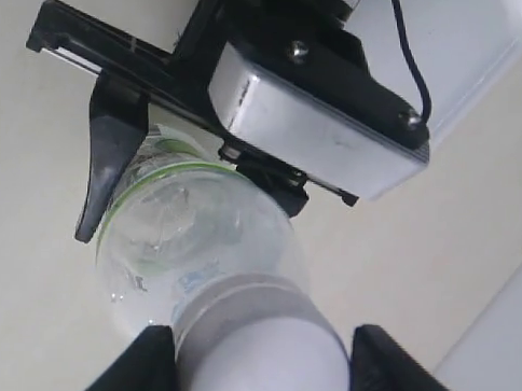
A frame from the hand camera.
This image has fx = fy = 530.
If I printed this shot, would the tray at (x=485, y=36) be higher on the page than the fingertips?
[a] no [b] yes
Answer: [b] yes
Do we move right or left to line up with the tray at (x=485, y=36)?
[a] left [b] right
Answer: [b] right
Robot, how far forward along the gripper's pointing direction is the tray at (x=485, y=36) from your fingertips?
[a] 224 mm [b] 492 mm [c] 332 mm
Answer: [c] 332 mm
